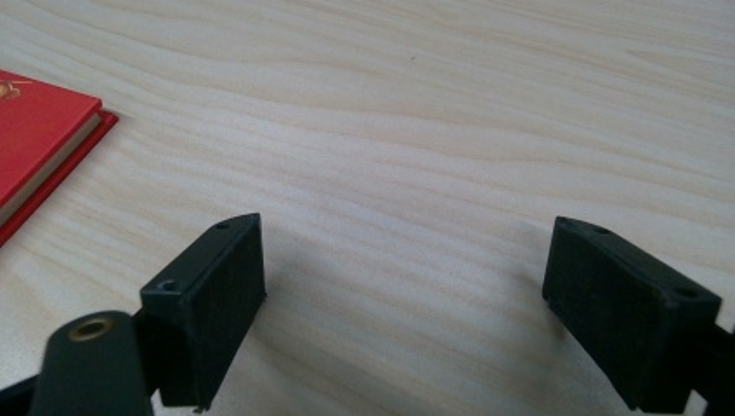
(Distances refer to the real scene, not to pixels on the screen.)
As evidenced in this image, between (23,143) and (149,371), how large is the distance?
0.10 m

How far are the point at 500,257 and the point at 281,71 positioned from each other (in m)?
0.10

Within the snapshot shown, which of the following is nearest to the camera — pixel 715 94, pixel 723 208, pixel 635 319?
pixel 635 319

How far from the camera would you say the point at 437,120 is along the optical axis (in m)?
0.13

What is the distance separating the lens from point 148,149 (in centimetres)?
12.7

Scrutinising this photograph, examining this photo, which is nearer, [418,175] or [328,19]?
[418,175]

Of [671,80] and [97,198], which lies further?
[671,80]

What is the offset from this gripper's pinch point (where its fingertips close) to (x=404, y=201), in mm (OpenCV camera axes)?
(3, -8, 4)

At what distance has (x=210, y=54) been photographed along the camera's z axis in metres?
0.15

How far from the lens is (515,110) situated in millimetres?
136

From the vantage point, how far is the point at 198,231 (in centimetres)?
11.1

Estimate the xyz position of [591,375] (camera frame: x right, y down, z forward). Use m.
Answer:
(0.055, 0.041, 0.092)

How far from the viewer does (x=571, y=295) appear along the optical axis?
8.0cm

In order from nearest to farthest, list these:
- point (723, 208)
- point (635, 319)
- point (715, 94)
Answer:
point (635, 319) → point (723, 208) → point (715, 94)

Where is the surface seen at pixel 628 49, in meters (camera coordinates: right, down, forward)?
(0.107, -0.065, 0.152)

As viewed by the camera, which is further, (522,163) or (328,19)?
(328,19)

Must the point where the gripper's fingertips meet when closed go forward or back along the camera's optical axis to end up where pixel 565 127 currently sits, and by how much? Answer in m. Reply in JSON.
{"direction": "forward", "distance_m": 0.019}

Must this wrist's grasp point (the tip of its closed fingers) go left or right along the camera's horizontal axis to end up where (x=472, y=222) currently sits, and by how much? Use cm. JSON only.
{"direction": "right", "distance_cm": 2.3}

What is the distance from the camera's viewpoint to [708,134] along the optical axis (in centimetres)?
13.0

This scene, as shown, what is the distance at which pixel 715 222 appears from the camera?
11.3 centimetres

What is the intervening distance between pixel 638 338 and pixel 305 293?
2.90 inches

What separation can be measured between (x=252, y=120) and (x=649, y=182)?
0.13m

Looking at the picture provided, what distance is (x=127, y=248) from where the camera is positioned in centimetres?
10.9

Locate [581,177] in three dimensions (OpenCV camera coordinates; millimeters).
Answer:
(69, -10, 121)

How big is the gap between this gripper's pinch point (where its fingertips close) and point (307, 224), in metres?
0.03

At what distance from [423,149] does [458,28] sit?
0.07m

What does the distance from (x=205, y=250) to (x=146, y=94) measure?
101 mm
